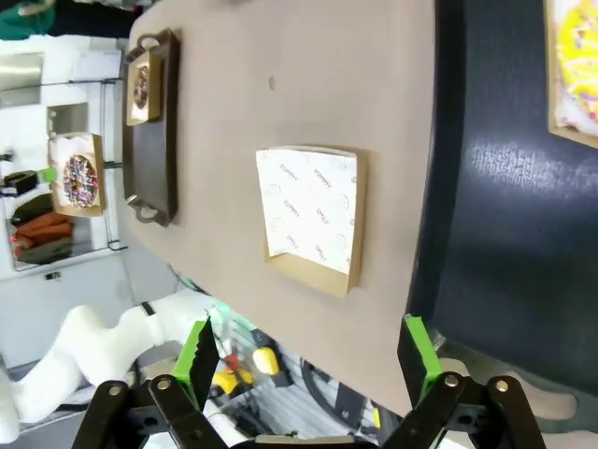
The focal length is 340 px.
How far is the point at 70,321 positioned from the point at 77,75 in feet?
12.07

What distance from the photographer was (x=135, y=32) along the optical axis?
690mm

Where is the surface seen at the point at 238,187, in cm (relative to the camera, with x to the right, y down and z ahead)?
(-8.8, -6.4, 47.6)

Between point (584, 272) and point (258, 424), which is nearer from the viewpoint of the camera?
point (584, 272)

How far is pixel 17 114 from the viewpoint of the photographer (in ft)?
8.66

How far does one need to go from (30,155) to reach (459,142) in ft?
13.66

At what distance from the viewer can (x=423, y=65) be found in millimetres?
261

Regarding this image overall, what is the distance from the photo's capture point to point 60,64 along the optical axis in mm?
2851

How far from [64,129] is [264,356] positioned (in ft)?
12.59

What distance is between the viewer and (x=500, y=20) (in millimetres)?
198

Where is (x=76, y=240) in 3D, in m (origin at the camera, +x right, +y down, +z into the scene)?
(-2.635, 0.101, 3.381)

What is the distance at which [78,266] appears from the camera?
11.001 ft

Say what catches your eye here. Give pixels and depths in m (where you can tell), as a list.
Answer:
- yellow-iced donut [574, 57]
- empty box [314, 214]: 0.383 m

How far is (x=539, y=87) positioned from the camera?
19.3 centimetres

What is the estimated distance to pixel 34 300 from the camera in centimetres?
297.0

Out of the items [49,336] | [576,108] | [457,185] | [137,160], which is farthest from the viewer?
[49,336]

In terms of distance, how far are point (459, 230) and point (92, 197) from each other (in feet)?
1.72

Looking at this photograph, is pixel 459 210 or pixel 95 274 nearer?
pixel 459 210
